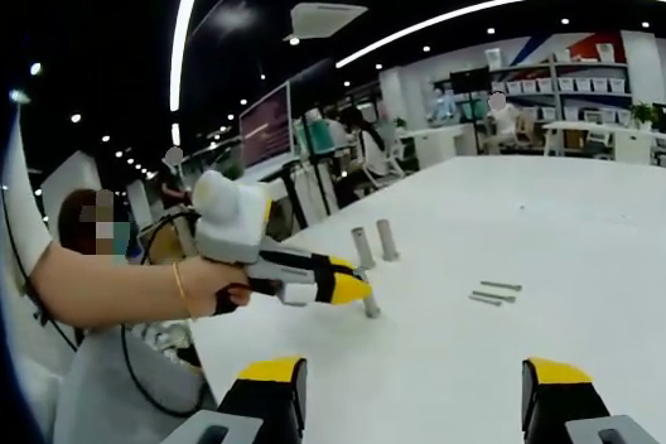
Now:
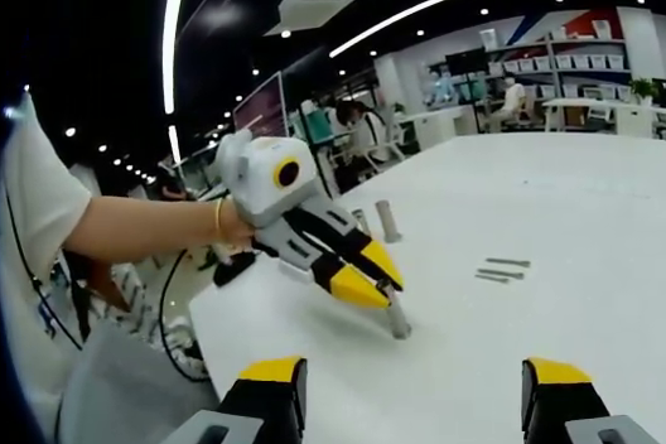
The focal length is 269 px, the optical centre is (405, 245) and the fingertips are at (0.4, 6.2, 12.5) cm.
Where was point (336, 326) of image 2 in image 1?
[334, 336]
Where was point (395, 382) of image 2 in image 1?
[391, 393]
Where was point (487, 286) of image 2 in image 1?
[481, 307]
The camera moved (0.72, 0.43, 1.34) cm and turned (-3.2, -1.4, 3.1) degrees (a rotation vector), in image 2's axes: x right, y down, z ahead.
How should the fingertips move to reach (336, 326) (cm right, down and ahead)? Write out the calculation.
In image 1: (334, 336)
Lens distortion: too large to triangulate
Depth ~ 27.4 cm
Right of the camera ~ -7.5 cm
Down from the camera ~ 8.8 cm
Offset = (right, down, depth) - fingertips = (-7.5, 8.8, 27.4) - (0.4, 6.2, 12.5) = (-7.9, 2.6, 14.9) cm
Between the fingers? no
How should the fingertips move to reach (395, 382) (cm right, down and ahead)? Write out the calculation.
In image 1: (391, 393)
Lens distortion: significant, but it mostly cancels in the depth
With the camera's turn undone = (391, 393) rotated by (3.2, 1.4, -3.1) degrees = (405, 374)
Parallax in x = 405 - 395 = 10 px
Pixels from centre = 405 - 405 = 0 px
Depth = (focal length * move right - pixels from centre * move ahead) / parallax = (269 * 0.72 - 0 * 1.34) / 10 = (193.68 - 0) / 10 = 193.68 / 10 = 19.4 cm
Right of the camera ~ -0.8 cm
Down from the camera ~ 11.0 cm
Offset = (right, down, depth) - fingertips = (-0.8, 11.0, 19.4) - (0.4, 6.2, 12.5) = (-1.2, 4.8, 6.9) cm
Between the fingers? no
